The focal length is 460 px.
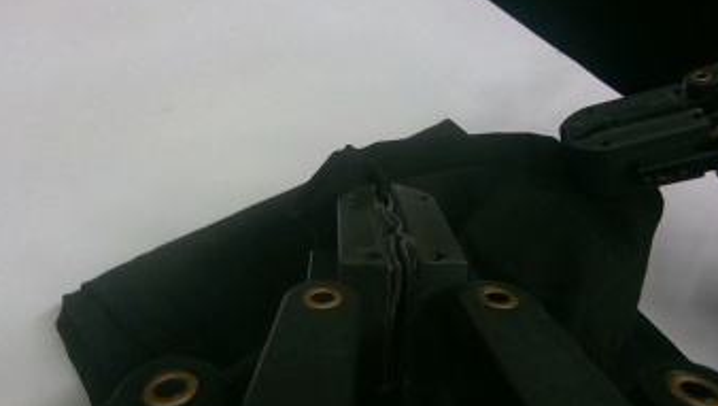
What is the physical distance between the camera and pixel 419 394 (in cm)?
8.2

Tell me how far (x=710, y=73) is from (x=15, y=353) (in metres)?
0.253

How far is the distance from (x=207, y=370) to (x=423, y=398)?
4.0cm

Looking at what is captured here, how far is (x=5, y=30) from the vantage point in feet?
0.722

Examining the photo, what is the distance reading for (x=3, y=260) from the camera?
159 millimetres

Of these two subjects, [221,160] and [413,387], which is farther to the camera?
[221,160]

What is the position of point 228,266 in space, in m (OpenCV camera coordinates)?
(-0.050, 0.024, 0.173)

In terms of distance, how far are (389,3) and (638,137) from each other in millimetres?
242

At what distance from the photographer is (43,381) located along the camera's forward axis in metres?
0.142

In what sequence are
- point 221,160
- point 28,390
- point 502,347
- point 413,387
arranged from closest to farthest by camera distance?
point 502,347 → point 413,387 → point 28,390 → point 221,160

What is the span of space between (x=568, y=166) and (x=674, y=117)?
0.036 m

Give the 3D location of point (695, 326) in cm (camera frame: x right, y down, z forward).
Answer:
(18.1, 6.7, 25.3)

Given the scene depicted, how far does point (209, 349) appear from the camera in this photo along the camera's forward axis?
15.2cm

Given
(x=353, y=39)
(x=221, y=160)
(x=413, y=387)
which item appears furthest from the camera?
(x=353, y=39)

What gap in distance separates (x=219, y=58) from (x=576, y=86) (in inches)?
10.60

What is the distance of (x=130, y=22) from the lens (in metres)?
0.251

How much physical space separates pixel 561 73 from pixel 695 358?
0.221 metres

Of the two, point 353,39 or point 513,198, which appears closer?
point 513,198

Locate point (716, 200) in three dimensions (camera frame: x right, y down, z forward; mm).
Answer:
(252, -1, 333)

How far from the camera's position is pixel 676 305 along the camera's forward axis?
0.258 meters

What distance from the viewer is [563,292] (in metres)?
0.166

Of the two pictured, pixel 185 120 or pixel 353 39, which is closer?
pixel 185 120

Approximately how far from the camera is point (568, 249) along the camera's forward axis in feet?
0.562
